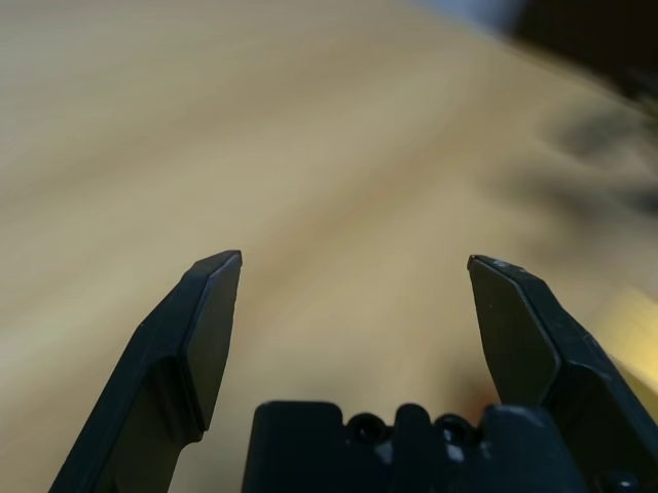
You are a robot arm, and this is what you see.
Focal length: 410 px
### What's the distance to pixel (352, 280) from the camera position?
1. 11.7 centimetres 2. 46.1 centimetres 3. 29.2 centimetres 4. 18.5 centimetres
3. 29.2 centimetres

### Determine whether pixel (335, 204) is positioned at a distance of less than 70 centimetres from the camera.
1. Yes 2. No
1. Yes

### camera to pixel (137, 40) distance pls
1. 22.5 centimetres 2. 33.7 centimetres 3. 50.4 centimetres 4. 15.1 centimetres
3. 50.4 centimetres

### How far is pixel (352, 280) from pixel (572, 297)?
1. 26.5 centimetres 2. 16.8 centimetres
2. 16.8 centimetres

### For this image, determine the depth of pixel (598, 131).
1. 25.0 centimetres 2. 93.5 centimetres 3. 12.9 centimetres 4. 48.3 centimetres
4. 48.3 centimetres

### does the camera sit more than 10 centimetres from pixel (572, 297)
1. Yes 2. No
1. Yes

